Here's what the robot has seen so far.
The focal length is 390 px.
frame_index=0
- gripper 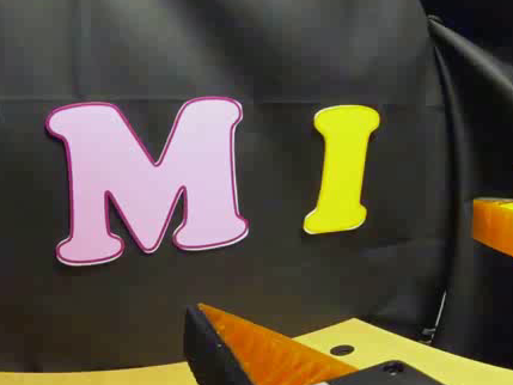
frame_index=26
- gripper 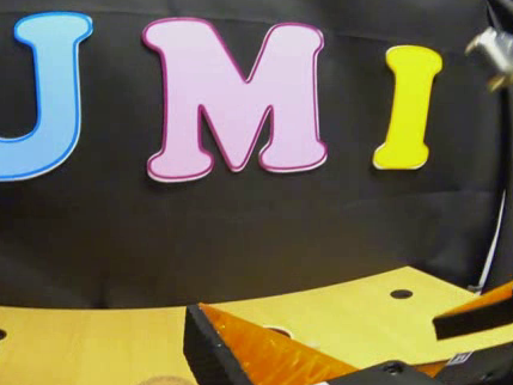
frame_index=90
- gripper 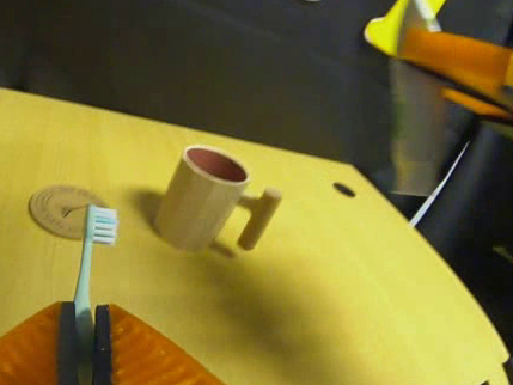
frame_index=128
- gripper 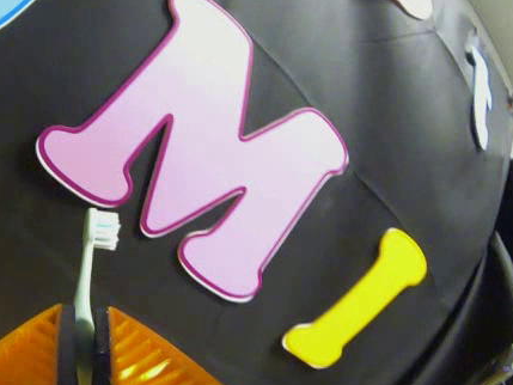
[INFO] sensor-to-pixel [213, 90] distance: 44.2 centimetres
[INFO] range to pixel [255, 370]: 55.1 centimetres
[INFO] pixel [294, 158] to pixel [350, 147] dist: 11.7 centimetres
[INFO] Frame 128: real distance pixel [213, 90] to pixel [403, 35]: 47.0 centimetres
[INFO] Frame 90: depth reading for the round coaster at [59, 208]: 35.4 centimetres
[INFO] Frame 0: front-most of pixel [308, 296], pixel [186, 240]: Pixel [186, 240]
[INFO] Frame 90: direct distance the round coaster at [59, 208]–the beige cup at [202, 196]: 14.9 centimetres
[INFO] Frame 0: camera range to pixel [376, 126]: 86.0 centimetres
